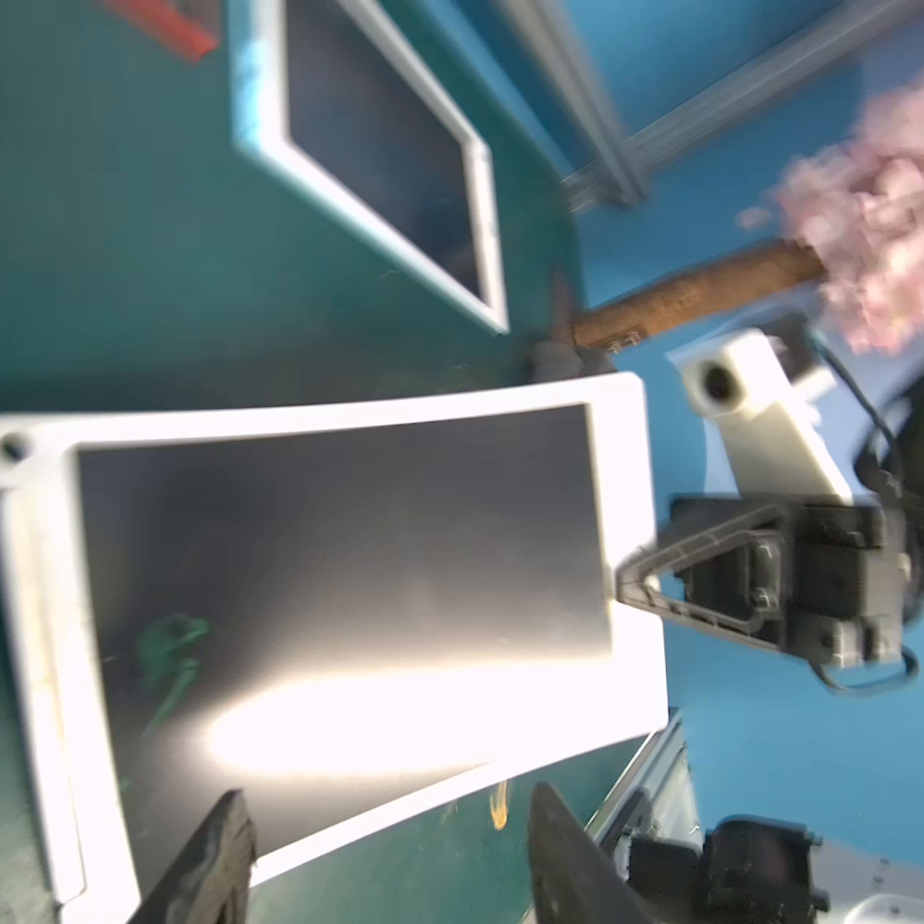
Suppose the white tablet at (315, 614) is moved to where the faint scribble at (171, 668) now sits. Which way does it go in the image, right or left? Answer in JSON.
Answer: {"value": "left"}
Would a block dropped immediately to the image-right of the faint scribble crowd the space between the faint scribble and the white tablet? Answer in JSON.
Answer: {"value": "yes"}
